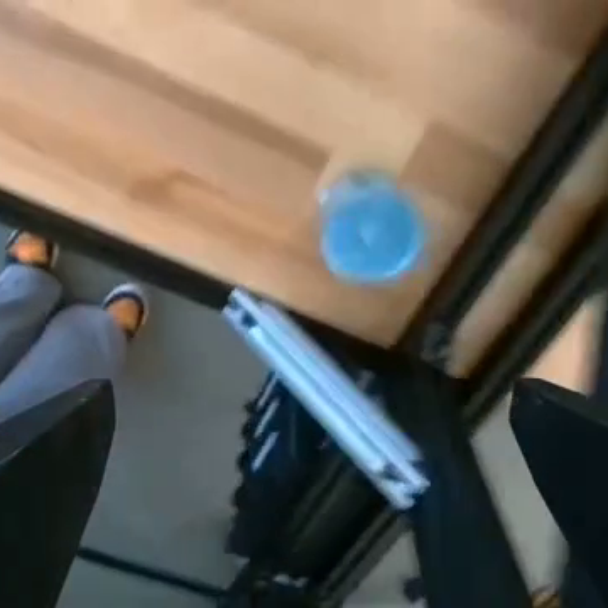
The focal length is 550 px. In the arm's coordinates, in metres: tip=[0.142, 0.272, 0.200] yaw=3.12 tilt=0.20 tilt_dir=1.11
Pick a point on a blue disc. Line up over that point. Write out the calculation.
Blue disc: pixel (372, 228)
Going straight down, the gripper lands at: (327, 135)
Offset right in the picture ~ 0.024 m
Offset up in the picture ~ -0.035 m
Picture right, in the arm's axes = (cos(yaw), sin(yaw)) = (cos(3.12), sin(3.12)) = (-1.000, 0.022)
Picture up, in the arm's axes = (-sin(yaw), cos(yaw)) = (-0.022, -1.000)
Move = offset right * picture right + offset up * picture up = 0.024 * (-1.000, 0.022) + (-0.035) * (-0.022, -1.000) = (-0.023, 0.036) m
Goal = tip + move = (0.142, 0.272) + (-0.023, 0.036) = (0.119, 0.308) m
Distance to move = sqrt((-0.023)**2 + 0.036**2) = 0.043 m
Lined up already (within 0.02 m)? 0.043 >= 0.02, so no
